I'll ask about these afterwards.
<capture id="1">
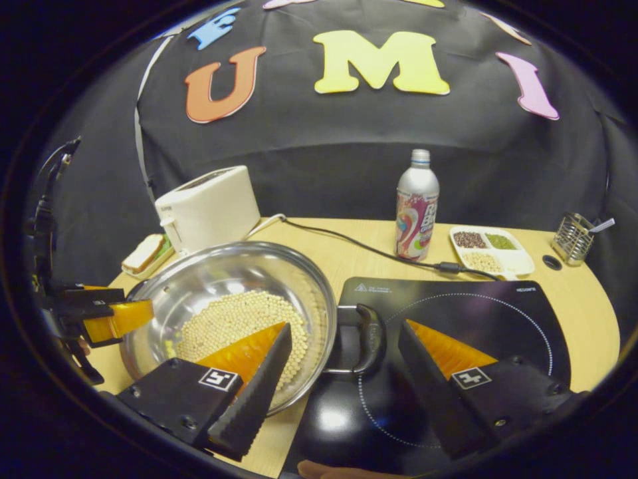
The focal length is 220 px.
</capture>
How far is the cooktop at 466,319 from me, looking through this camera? 0.162 metres
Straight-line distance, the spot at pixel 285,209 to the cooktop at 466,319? 0.593 metres
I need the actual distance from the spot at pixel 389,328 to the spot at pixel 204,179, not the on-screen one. 0.496 metres
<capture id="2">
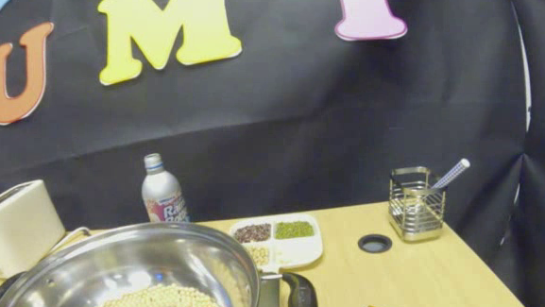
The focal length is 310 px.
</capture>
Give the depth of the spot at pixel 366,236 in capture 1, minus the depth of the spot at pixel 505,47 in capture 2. -0.131 metres
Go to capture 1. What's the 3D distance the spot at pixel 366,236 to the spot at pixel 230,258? 0.274 metres
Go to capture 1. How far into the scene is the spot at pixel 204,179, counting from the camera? 0.435 metres
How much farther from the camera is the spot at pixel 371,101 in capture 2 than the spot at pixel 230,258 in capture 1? 0.375 metres
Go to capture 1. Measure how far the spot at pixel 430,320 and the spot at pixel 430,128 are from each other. 0.515 metres
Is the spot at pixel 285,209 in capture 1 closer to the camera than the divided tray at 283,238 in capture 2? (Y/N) N
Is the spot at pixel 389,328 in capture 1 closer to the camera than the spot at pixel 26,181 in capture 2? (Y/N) Y
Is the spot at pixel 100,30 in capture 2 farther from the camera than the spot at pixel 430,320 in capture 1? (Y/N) Y
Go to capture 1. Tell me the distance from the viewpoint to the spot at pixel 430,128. 0.422 metres
